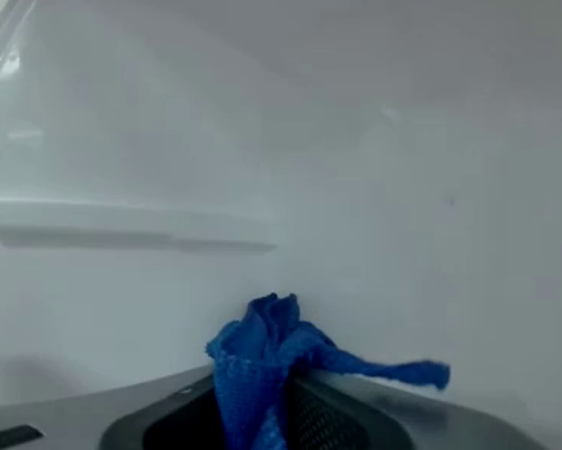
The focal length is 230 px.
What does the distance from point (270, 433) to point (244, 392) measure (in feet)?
0.072

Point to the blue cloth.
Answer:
[256,360]

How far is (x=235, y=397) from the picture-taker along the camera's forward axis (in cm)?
7.1

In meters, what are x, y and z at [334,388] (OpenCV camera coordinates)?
(0.020, 0.056, 0.068)

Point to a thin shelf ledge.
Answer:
(133, 225)

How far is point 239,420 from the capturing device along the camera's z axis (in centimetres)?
6.9

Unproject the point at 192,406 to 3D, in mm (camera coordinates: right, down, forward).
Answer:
(-28, 59, 58)

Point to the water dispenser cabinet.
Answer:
(463, 170)

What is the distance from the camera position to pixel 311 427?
0.065 m

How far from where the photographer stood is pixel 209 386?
7.0 cm

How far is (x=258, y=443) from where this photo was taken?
0.068 metres

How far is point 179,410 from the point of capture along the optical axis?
0.053 metres

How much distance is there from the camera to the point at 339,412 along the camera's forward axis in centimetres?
5.7

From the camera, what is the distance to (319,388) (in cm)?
7.0
